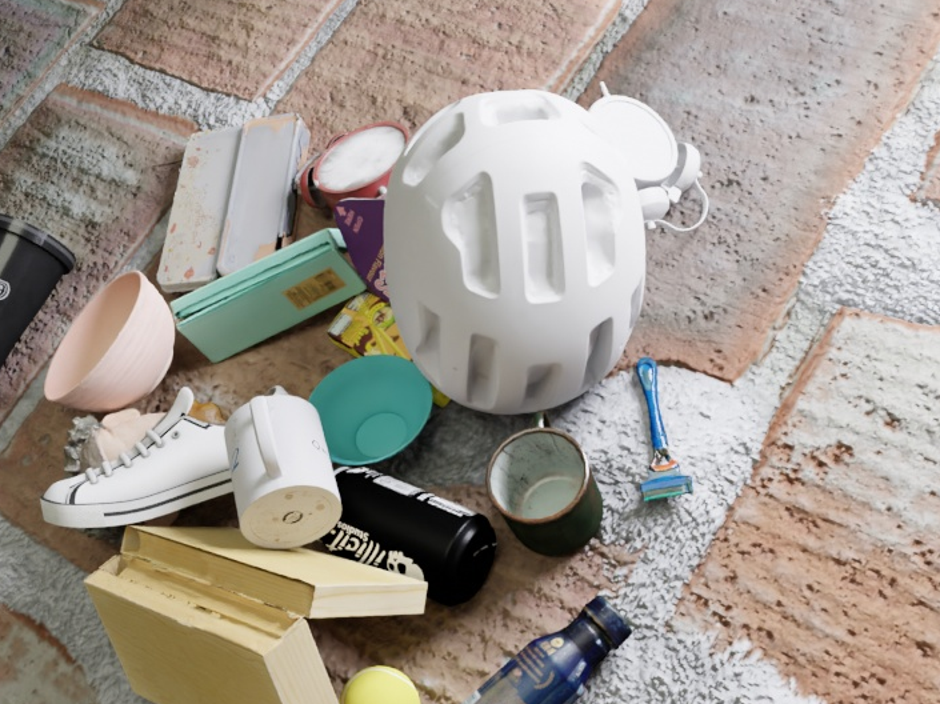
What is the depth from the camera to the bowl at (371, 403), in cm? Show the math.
Edges: (308, 400), (433, 400)
Real span parallel to the image plane ~ 11.4 cm
Span in pixels = 433 - 308 = 125 px
Focal length ~ 1220 px
Depth = focal length * real span / span in pixels = 1220 * 11.4 / 125 = 111.3 cm
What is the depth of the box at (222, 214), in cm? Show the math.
Edges: (298, 115), (162, 290)
Real span parallel to the image plane ~ 24.2 cm
Span in pixels = sqrt((298 - 162)**2 + (290 - 115)**2) = 222 px
Depth = focal length * real span / span in pixels = 1220 * 24.2 / 222 = 133.0 cm
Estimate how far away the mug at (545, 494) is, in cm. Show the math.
Edges: (504, 441), (587, 544)
Real span parallel to the image plane ~ 11.0 cm
Span in pixels = sqrt((587 - 504)**2 + (544 - 441)**2) = 132 px
Depth = focal length * real span / span in pixels = 1220 * 11.0 / 132 = 101.7 cm
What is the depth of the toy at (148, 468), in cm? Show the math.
Edges: (83, 529), (223, 426)
Real span parallel to the image plane ~ 16.6 cm
Span in pixels = sqrt((223 - 83)**2 + (529 - 426)**2) = 174 px
Depth = focal length * real span / span in pixels = 1220 * 16.6 / 174 = 116.4 cm
